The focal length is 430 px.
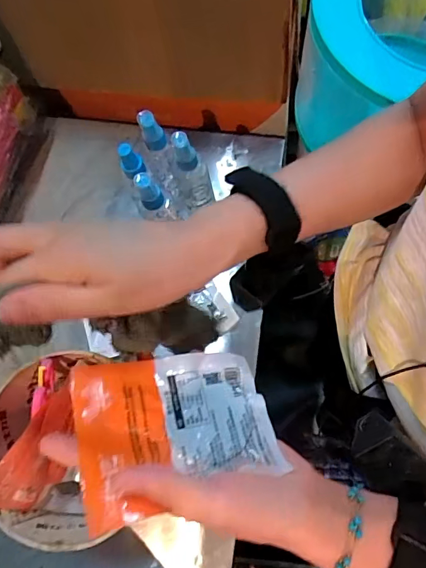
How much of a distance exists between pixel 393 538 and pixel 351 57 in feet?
1.919

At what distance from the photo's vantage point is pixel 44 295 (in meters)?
0.244

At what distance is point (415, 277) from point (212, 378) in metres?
0.155

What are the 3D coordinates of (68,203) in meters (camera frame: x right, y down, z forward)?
(-0.177, -0.100, 0.582)

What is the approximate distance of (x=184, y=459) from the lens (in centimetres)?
25.3

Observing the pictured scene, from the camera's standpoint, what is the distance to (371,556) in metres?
0.225

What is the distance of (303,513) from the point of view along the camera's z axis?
8.81 inches

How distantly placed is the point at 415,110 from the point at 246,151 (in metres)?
0.295

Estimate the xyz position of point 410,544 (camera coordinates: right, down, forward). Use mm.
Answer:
(117, 153, 229)

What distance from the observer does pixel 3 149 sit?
0.549m

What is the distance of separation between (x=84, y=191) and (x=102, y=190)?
0.023 metres

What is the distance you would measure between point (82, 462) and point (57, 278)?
0.101 metres

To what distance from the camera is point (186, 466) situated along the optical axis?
252 millimetres

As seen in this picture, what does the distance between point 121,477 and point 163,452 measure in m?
0.044

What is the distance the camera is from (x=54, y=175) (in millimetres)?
581

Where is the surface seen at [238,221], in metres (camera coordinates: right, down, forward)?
(0.019, -0.037, 0.266)

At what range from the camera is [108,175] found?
1.885ft

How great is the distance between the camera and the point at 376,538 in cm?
22.8
